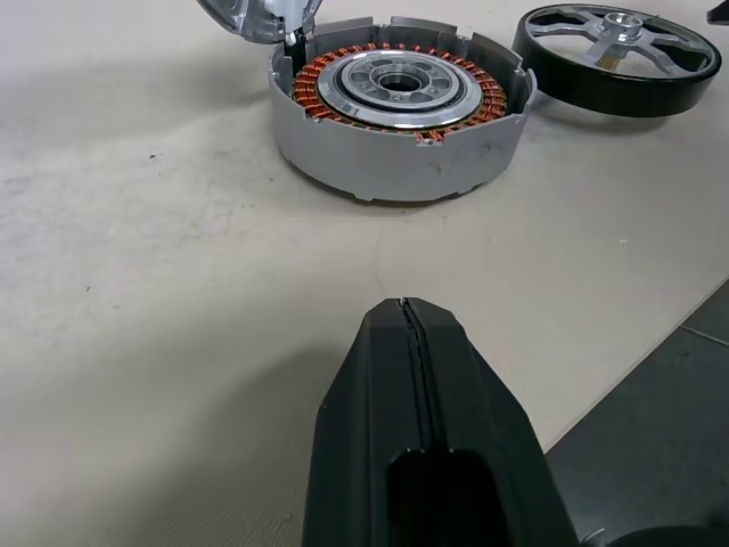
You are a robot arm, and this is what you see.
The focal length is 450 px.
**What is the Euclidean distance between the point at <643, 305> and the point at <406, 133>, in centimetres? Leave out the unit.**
9

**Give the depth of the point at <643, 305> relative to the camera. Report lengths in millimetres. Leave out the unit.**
129

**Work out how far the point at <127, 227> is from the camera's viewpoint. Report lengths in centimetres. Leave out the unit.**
14

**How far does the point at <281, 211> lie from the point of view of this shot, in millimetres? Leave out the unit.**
152

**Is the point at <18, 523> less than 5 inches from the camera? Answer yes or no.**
yes

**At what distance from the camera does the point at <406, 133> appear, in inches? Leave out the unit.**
6

